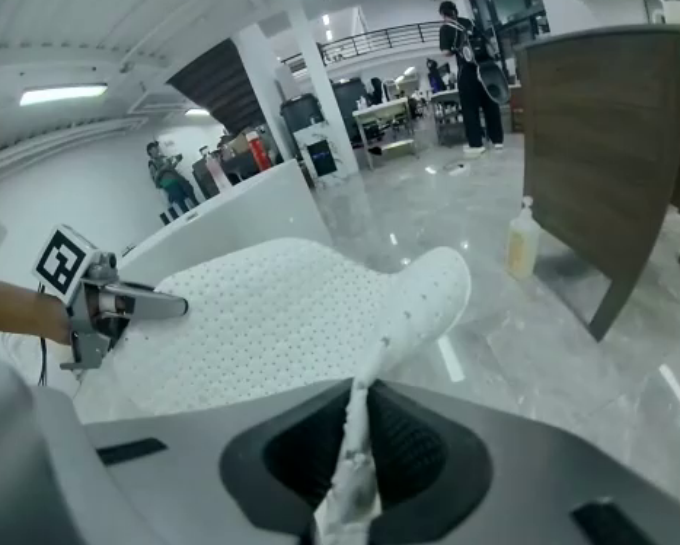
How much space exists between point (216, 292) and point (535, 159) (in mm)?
860

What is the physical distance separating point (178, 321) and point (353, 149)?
11.379 feet

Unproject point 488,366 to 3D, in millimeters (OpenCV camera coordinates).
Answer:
(407, 267, 500)

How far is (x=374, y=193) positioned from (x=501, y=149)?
1.749 metres

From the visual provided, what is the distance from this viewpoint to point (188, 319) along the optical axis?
277 millimetres

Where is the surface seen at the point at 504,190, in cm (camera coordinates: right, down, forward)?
(112.6, -57.9, 121.0)

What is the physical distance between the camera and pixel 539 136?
1.344 ft

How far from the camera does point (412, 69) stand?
5.675m

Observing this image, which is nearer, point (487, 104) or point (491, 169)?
point (491, 169)

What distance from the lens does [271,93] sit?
10.098ft

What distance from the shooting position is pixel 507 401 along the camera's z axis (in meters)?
0.408

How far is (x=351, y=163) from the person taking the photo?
2983mm

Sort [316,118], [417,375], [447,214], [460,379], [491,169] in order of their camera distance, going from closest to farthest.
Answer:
[460,379]
[417,375]
[447,214]
[491,169]
[316,118]

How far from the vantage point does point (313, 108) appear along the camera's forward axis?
279.1 centimetres

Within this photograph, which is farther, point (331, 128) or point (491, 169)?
point (331, 128)

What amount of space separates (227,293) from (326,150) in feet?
9.105

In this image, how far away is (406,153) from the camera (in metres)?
3.096

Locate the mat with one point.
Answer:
(290,305)
